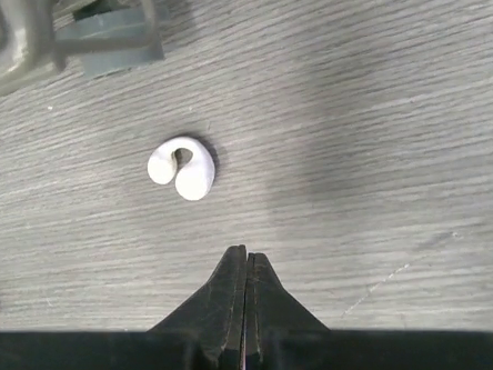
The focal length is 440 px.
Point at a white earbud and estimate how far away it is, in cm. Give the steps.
Location: (197, 175)
Opposite edges: (156, 150), (213, 181)
Apparent size = √((213 - 156)² + (181 - 150)²) = 65 px
Physical size ≈ 2.6 cm
Distance from the camera = focal length × physical size / apparent size = 440 × 2.6 / 65 = 17.6 cm
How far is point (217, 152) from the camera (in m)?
0.174
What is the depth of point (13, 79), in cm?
6.8
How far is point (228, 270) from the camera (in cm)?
12.0
